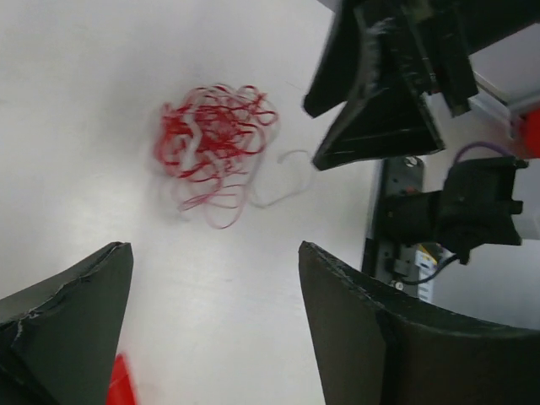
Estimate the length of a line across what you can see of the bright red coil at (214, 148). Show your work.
Physical span ≈ 11.3 cm
Endpoints: (161, 126), (257, 167)
Apparent span = sqrt((257 - 161)^2 + (167 - 126)^2) = 104 px
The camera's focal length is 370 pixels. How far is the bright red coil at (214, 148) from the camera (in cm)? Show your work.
Depth = focal length * physical span / apparent span = 370 * 11.3 / 104 = 40.2 cm
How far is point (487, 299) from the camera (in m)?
0.549
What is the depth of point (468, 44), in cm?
18.3
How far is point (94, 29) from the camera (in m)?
0.350
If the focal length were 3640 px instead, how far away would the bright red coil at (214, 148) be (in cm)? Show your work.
Depth = focal length * physical span / apparent span = 3640 * 11.3 / 104 = 395.5 cm
